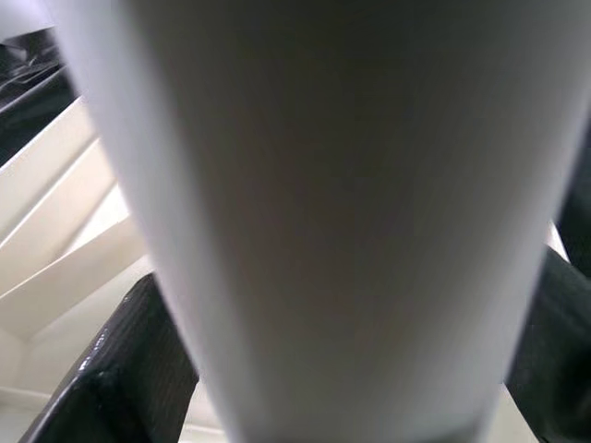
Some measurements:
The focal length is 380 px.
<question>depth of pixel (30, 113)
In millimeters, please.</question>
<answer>310mm.</answer>
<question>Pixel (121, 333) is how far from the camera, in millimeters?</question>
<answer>62mm.</answer>
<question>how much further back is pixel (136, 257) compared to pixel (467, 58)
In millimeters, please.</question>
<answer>166mm.</answer>
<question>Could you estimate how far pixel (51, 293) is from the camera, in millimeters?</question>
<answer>184mm.</answer>
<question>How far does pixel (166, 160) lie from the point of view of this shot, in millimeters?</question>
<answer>52mm.</answer>
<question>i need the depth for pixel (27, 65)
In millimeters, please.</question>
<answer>377mm.</answer>
